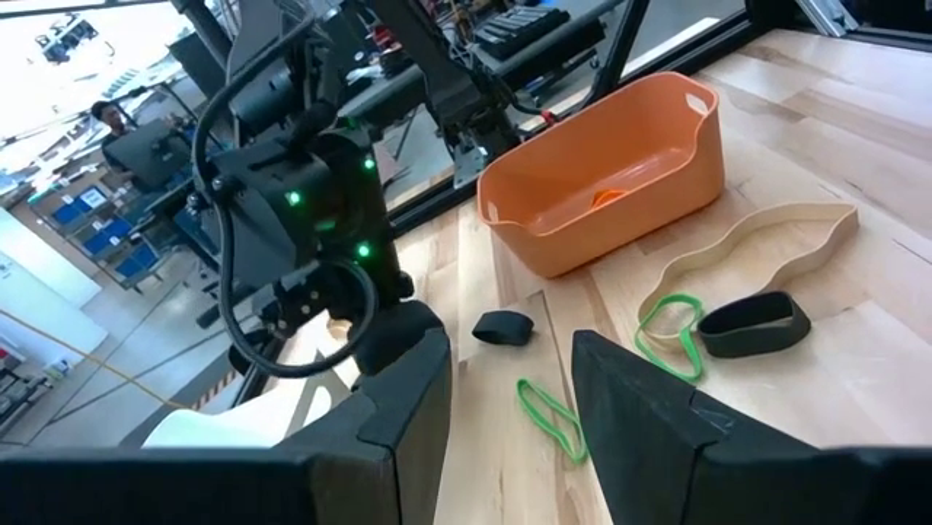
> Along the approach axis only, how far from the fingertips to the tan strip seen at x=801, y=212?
The tan strip seen at x=801, y=212 is 0.216 m ahead.
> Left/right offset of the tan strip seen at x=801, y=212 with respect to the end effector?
That's 0.214 m right.
